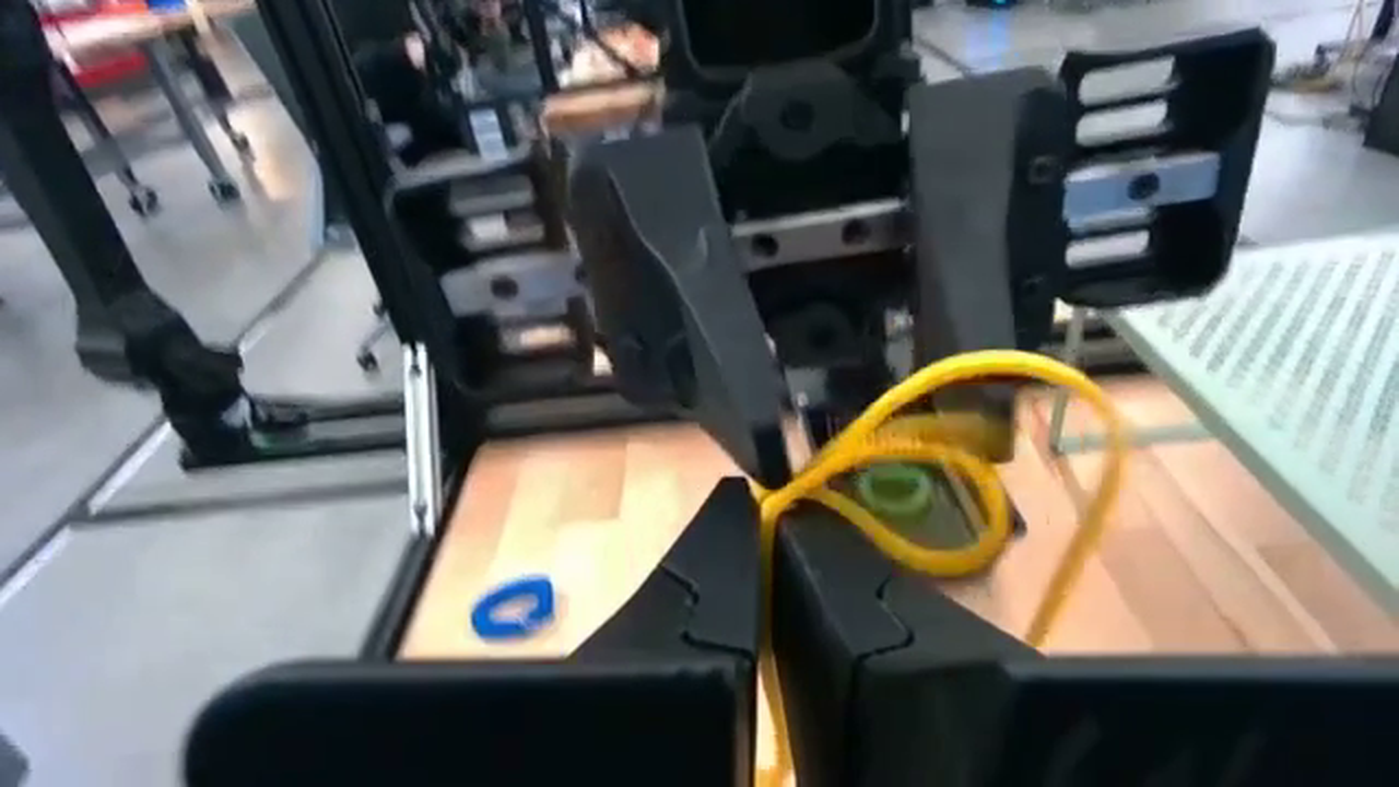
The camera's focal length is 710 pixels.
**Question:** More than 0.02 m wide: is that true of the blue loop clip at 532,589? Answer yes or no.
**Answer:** Yes

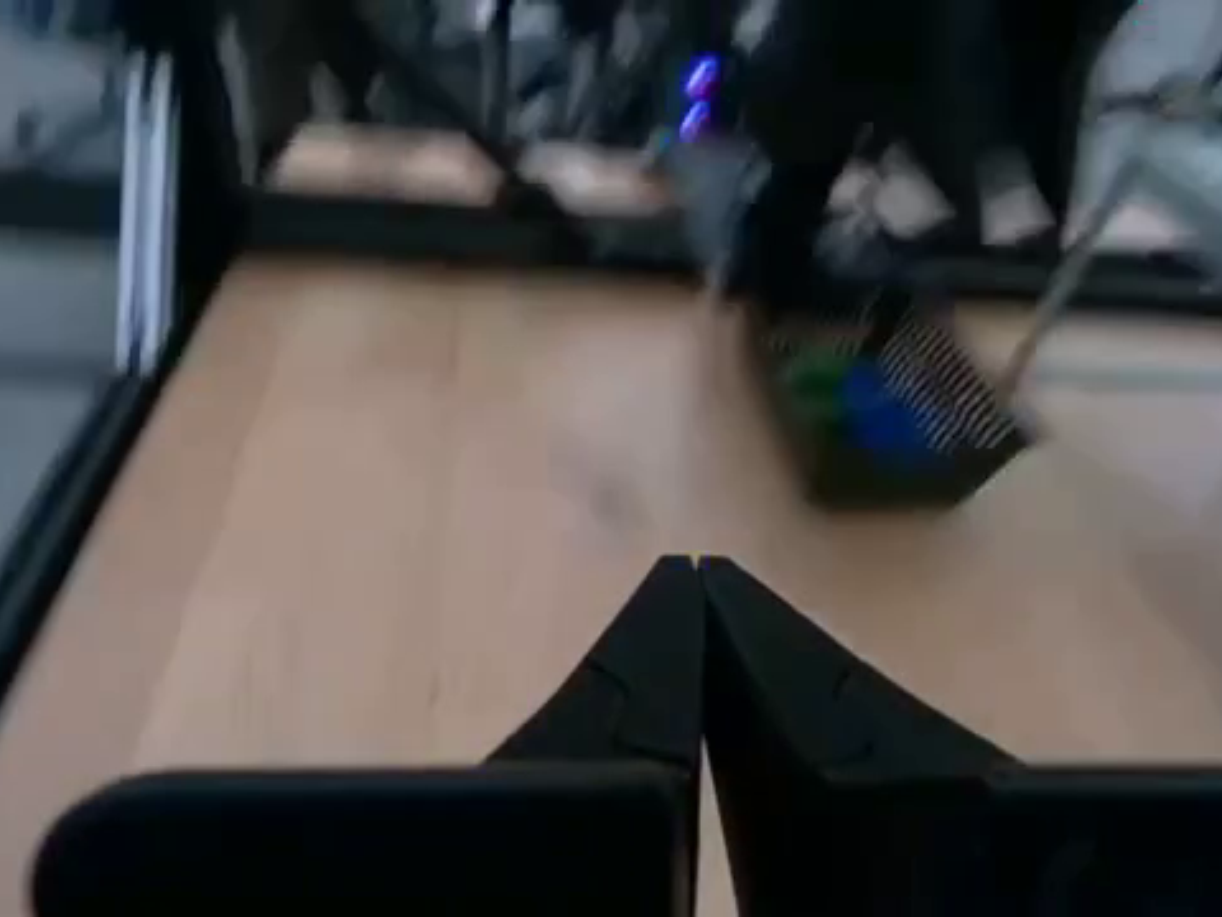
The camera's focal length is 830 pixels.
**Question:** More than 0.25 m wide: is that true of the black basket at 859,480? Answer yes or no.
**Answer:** No

